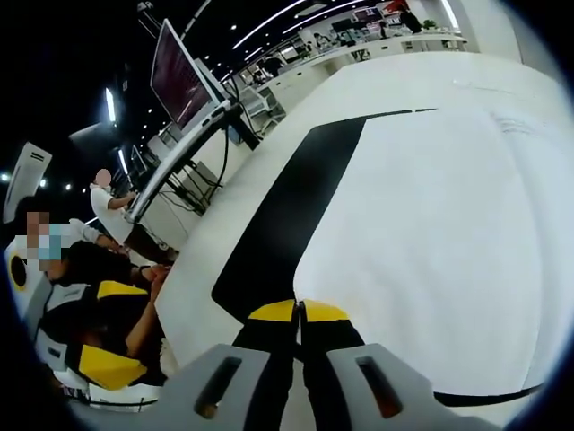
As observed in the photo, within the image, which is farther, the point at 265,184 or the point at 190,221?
the point at 190,221

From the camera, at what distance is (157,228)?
131.4cm

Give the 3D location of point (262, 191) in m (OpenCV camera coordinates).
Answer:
(-0.047, -0.040, 0.271)

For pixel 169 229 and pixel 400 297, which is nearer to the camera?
pixel 400 297

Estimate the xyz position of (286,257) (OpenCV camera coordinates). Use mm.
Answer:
(-7, 35, 170)

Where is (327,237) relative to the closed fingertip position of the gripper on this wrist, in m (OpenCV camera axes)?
(0.024, -0.046, 0.032)

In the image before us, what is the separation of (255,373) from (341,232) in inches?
4.96

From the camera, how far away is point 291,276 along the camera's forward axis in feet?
0.51

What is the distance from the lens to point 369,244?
0.430 feet

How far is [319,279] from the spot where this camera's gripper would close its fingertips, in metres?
0.02

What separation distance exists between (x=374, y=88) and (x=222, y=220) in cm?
42.0

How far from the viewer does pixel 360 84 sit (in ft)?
1.26

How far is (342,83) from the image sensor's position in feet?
1.55

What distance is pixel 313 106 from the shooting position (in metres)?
0.42

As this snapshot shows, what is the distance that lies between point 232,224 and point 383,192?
20.0cm

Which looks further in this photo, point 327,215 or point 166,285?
point 166,285

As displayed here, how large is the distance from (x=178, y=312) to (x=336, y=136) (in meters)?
0.35

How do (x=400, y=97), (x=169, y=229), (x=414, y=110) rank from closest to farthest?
(x=414, y=110) → (x=400, y=97) → (x=169, y=229)

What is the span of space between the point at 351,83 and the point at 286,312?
1.882 ft

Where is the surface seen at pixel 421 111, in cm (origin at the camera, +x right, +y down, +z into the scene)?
(17.8, -15.0, 18.8)

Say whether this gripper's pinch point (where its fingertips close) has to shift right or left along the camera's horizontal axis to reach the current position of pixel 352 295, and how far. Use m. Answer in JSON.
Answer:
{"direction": "right", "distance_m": 0.034}

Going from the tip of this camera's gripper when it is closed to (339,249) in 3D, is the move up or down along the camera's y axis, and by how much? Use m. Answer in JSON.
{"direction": "up", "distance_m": 0.038}

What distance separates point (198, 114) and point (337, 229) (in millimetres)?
378

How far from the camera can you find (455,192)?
10.8cm

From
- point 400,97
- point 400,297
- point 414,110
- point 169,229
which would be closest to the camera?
point 400,297

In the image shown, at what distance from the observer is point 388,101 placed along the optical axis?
0.26 m

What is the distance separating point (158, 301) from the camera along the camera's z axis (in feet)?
0.86
